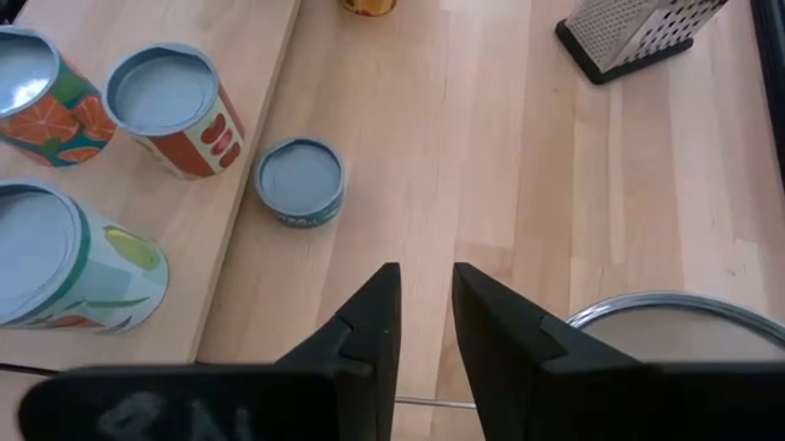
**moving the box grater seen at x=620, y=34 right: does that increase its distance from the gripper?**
yes

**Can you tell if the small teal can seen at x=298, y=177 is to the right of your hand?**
no

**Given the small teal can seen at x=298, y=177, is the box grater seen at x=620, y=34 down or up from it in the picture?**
up

